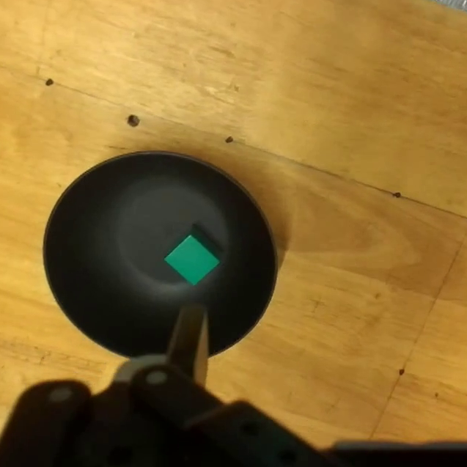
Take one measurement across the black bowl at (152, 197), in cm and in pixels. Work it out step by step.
Real span ≈ 17.1 cm
Opposite edges: (43, 257), (275, 249)
Apparent span = √((275 − 43)² + (257 − 249)²) = 232 px
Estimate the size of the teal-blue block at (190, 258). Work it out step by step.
Real span ≈ 3.3 cm
Opposite edges: (177, 245), (206, 274)
Apparent span = √((206 − 177)² + (274 − 245)²) = 41 px
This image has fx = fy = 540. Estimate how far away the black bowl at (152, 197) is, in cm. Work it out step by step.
Depth = focal length × real span ÷ apparent span = 540 × 17.1 ÷ 232 = 39.8 cm
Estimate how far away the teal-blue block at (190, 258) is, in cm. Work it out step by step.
Depth = focal length × real span ÷ apparent span = 540 × 3.3 ÷ 41 = 43.5 cm
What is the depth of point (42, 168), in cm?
44.3
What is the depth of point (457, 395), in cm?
50.2
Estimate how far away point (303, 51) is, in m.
0.408
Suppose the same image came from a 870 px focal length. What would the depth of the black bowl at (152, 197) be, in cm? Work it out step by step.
Depth = focal length × real span ÷ apparent span = 870 × 17.1 ÷ 232 = 64.1 cm
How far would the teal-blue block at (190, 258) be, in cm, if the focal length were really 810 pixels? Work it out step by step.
Depth = focal length × real span ÷ apparent span = 810 × 3.3 ÷ 41 = 65.2 cm
